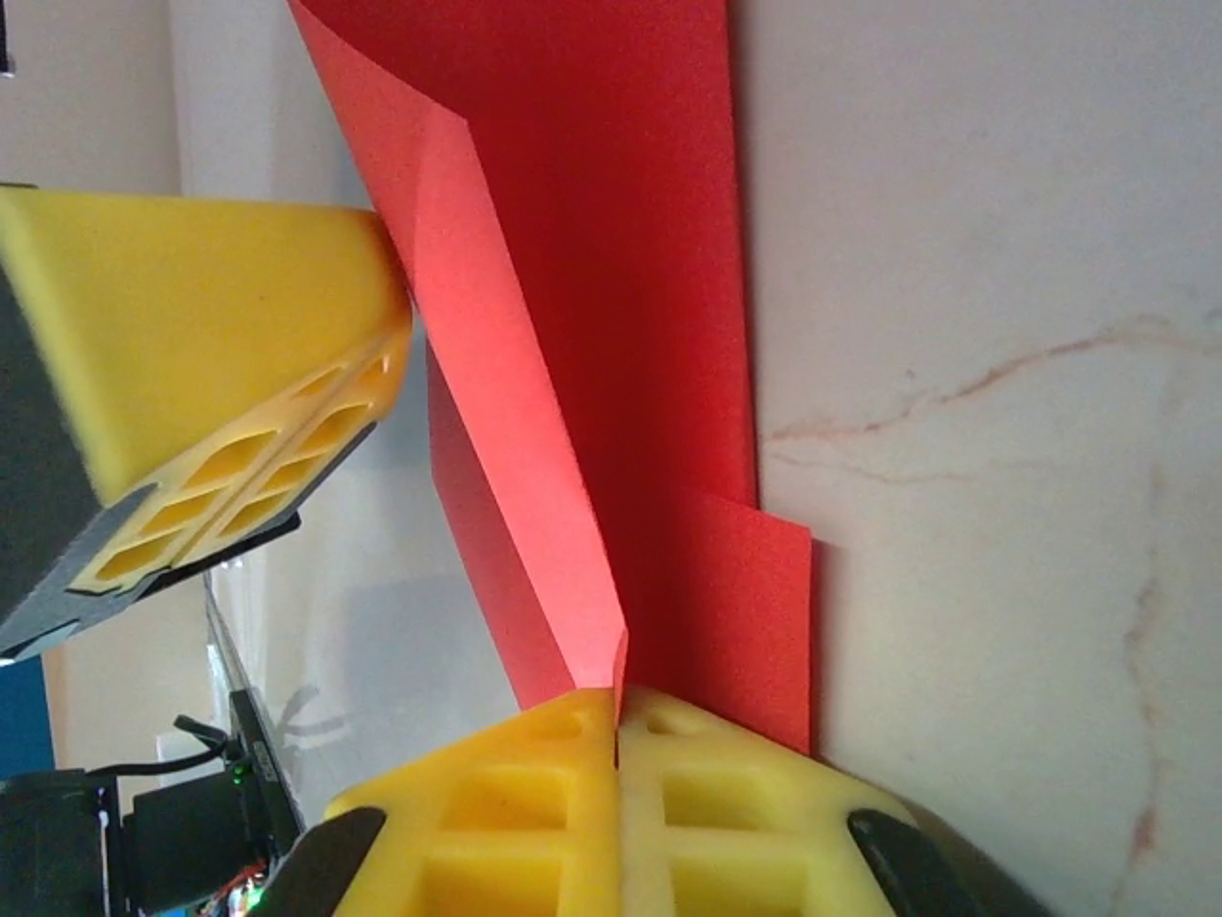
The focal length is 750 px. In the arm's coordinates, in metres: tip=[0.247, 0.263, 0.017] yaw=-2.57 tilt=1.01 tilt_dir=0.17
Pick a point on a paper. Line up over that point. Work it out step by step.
Paper: at (575, 287)
Going straight down, the gripper lands at: (672, 709)
Gap right in the image ≈ -0.007 m
Gap up in the image ≈ 0.054 m
Image right, in the arm's axes = (cos(yaw), sin(yaw)) = (cos(-2.57), sin(-2.57)) = (-0.841, -0.541)
Image up, in the arm's axes = (-sin(yaw), cos(yaw)) = (0.541, -0.841)
Move = gap right × image right + gap up × image up = -0.007 × (-0.841, -0.541) + 0.054 × (0.541, -0.841) = (0.035, -0.042) m
Goal = tip + move = (0.247, 0.263) + (0.035, -0.042) = (0.282, 0.221) m
Length of the move = √(0.035² + (-0.042)²) = 0.055 m
Lined up already (within 0.02 m)? 0.055 ≥ 0.02, so no
